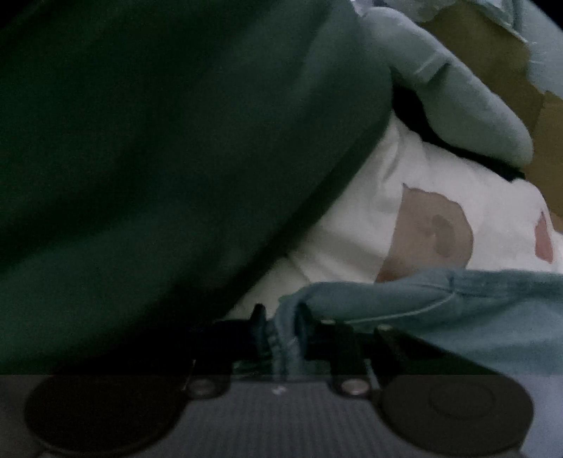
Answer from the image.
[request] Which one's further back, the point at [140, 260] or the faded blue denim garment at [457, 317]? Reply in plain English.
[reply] As for the point at [140, 260] and the faded blue denim garment at [457, 317], the farther away is the faded blue denim garment at [457, 317].
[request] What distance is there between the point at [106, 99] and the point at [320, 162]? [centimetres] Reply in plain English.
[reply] Straight-line distance, the point at [106, 99] to the point at [320, 162]: 13 centimetres.
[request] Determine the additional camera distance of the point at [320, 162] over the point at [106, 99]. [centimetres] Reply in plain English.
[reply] The depth of the point at [320, 162] exceeds that of the point at [106, 99] by 9 centimetres.
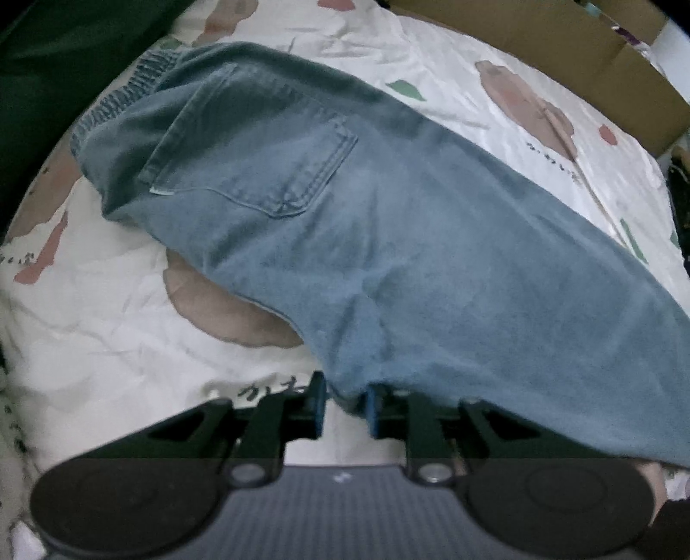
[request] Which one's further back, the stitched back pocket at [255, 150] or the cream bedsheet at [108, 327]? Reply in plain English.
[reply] As for the stitched back pocket at [255, 150] and the cream bedsheet at [108, 327], the farther away is the stitched back pocket.
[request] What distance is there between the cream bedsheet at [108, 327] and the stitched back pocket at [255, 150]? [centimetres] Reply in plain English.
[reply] Straight-line distance, the cream bedsheet at [108, 327] to the stitched back pocket at [255, 150]: 17 centimetres.
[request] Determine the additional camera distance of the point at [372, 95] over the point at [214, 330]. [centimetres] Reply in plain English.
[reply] The depth of the point at [372, 95] exceeds that of the point at [214, 330] by 5 centimetres.
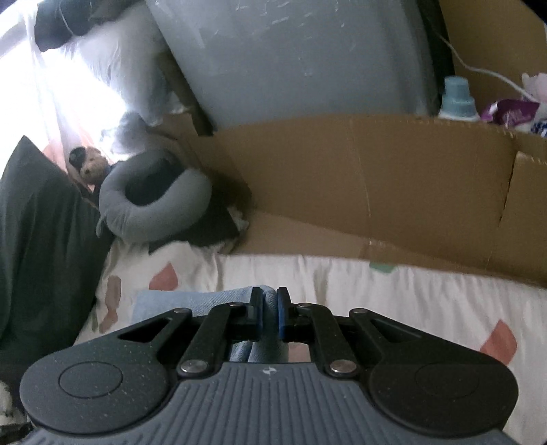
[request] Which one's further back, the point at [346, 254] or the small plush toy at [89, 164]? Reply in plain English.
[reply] As for the point at [346, 254] and the small plush toy at [89, 164], the farther away is the small plush toy at [89, 164].
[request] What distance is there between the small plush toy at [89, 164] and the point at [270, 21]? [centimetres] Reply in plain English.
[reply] Straight-line distance, the small plush toy at [89, 164] to the point at [270, 21]: 58 centimetres.
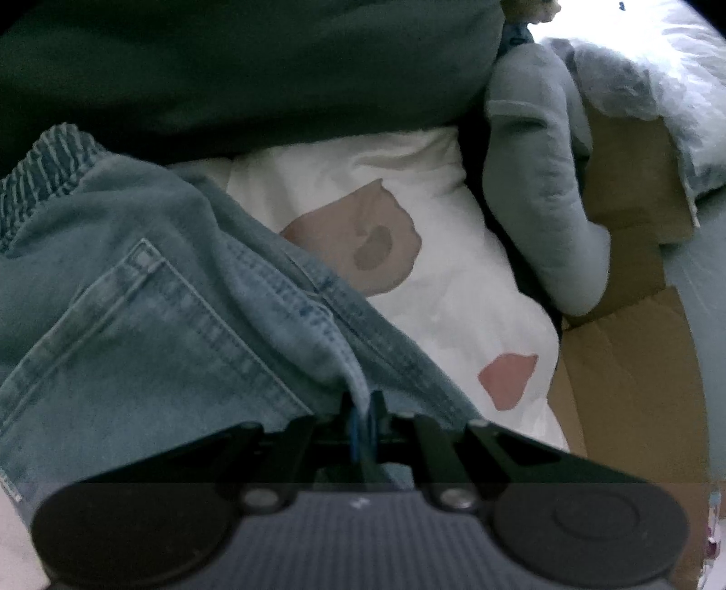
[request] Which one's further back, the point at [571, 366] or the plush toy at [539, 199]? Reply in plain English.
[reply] As for the point at [571, 366] and the plush toy at [539, 199], the farther away is the point at [571, 366].
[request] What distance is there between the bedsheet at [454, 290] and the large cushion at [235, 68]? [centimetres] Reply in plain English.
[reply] Straight-line distance, the bedsheet at [454, 290] to the large cushion at [235, 68]: 21 centimetres.
